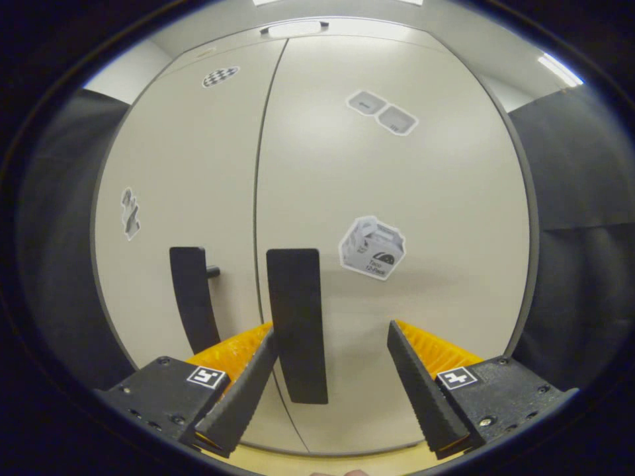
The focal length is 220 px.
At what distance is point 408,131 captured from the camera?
0.477 feet

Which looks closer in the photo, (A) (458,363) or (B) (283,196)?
(A) (458,363)

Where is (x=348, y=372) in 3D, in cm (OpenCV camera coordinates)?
(2.5, 13.6, 15.2)

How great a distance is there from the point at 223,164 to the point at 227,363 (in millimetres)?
161

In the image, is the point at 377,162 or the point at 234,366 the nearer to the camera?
the point at 234,366

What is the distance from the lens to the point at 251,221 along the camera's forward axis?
15.5cm

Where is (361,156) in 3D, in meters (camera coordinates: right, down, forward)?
(0.032, -0.071, 0.148)

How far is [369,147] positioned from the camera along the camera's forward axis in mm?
147

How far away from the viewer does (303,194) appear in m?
0.15

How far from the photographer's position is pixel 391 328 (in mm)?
134

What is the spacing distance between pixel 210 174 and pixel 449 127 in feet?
0.71

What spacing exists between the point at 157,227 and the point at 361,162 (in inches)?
7.56

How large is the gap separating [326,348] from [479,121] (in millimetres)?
291

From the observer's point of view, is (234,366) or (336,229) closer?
(234,366)

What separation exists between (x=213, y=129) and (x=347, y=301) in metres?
0.21

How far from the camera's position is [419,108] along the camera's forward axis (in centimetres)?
14.4

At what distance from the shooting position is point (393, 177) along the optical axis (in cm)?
14.7

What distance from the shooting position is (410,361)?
0.09m

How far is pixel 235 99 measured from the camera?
0.508 feet

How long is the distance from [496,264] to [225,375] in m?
0.22

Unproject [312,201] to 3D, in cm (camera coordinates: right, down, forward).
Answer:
(-0.4, -3.0, 15.1)
